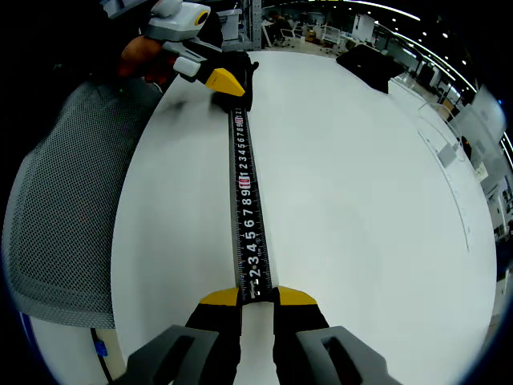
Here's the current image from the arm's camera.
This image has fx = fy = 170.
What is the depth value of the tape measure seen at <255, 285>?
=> 10.7 cm
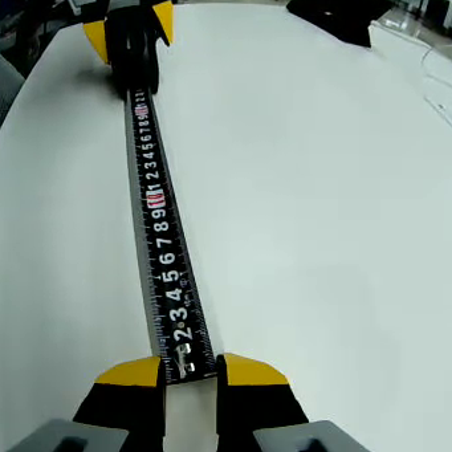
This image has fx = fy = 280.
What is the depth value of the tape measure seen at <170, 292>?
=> 13.6 cm
